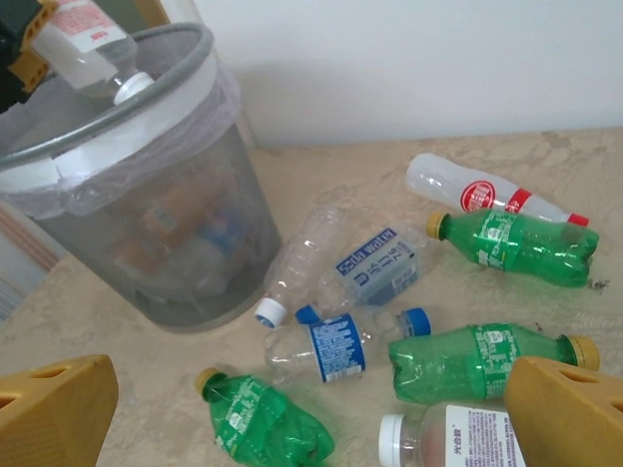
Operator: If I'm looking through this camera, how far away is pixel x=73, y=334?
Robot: ~55.0 cm
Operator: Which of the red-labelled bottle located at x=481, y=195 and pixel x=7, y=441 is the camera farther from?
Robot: the red-labelled bottle located at x=481, y=195
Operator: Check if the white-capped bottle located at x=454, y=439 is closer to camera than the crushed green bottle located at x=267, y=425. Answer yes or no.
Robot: yes
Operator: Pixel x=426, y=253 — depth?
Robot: ~42.8 cm
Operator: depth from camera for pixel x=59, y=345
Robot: ~54.1 cm
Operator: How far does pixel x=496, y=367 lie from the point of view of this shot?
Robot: ~30.1 cm
